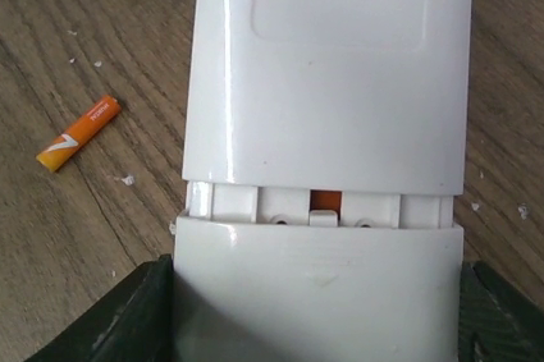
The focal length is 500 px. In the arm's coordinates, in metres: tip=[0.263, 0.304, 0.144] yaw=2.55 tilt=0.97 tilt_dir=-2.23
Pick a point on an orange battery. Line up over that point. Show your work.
Orange battery: pixel (104, 111)
Going straight down, the gripper lands at: (336, 292)
Offset right in the image ≈ -0.101 m
Offset up in the image ≈ 0.102 m
Image right, in the arm's axes = (cos(yaw), sin(yaw)) = (cos(2.55), sin(2.55)) = (-0.830, 0.558)
Image up, in the arm's axes = (-sin(yaw), cos(yaw)) = (-0.558, -0.830)
Move = offset right × image right + offset up × image up = -0.101 × (-0.830, 0.558) + 0.102 × (-0.558, -0.830) = (0.027, -0.141) m
Goal = tip + move = (0.263, 0.304) + (0.027, -0.141) = (0.290, 0.163) m
Length of the move = √(0.027² + (-0.141)²) = 0.144 m
Lined up to begin with (within 0.02 m)? 0.144 ≥ 0.02, so no
